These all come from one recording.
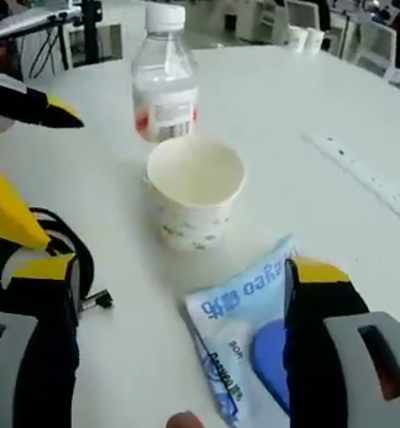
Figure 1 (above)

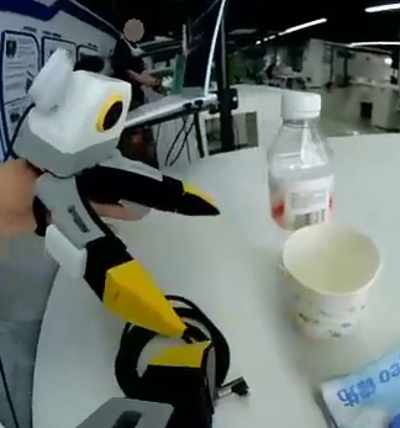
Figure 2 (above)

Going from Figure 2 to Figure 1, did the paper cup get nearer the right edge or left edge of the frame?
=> Left edge
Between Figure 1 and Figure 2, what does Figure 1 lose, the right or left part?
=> Left
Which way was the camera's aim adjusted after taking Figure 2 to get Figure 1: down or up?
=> Down
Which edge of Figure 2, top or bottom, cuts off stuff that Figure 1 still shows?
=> Bottom
